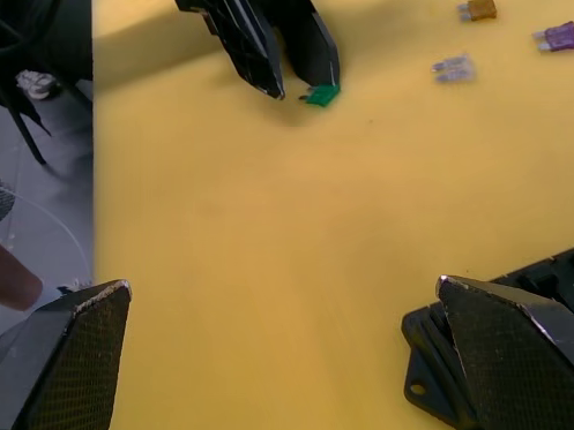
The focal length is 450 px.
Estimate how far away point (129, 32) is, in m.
0.339
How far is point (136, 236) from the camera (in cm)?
22.3
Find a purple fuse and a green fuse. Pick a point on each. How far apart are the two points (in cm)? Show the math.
Purple fuse: pixel (561, 37), depth ≈ 23.8 cm
Green fuse: pixel (320, 95), depth ≈ 25.0 cm
Offset in the image plane ≈ 13.0 cm
Depth offset = 25.0 - 23.8 = 1.2 cm
Distance = sqrt(offset in the image plane^2 + depth offset^2) = sqrt(13.0^2 + 1.2^2) = 13.1 cm
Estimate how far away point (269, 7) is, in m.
0.266
